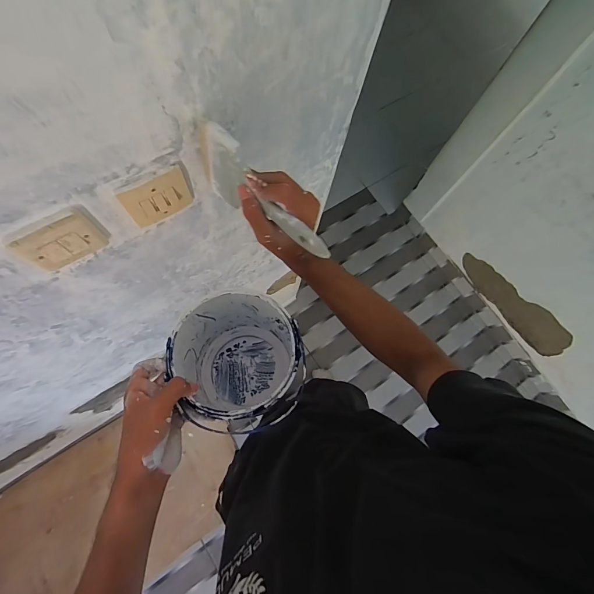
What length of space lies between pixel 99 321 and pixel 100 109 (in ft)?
1.461

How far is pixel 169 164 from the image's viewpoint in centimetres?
37.7

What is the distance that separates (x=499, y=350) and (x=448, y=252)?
62.6 cm

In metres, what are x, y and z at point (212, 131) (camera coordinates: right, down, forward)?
(-0.086, -0.169, 0.332)

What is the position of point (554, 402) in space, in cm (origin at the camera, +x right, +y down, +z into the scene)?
(138.2, 56.4, 174.1)

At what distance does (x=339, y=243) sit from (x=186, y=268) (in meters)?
1.386

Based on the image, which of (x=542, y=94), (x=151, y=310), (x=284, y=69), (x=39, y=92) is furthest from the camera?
(x=542, y=94)

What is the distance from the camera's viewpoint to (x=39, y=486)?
4.780 ft

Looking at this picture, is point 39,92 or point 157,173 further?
point 157,173

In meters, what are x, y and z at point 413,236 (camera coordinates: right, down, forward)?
(0.692, -0.362, 1.933)

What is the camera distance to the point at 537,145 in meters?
1.122

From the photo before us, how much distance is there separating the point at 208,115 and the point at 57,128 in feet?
0.463

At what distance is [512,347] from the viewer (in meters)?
1.771

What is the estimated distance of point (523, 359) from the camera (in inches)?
69.50

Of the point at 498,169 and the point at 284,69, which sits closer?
the point at 284,69

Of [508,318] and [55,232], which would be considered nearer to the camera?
[55,232]

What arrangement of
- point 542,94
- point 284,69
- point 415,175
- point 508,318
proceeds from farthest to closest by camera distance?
1. point 415,175
2. point 508,318
3. point 542,94
4. point 284,69

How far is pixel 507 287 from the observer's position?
1605 millimetres

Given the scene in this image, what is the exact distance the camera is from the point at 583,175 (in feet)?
3.485

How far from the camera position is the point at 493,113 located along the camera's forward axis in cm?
118.6

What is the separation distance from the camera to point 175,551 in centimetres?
143.0

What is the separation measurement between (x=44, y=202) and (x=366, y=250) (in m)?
1.732

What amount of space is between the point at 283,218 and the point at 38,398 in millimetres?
799
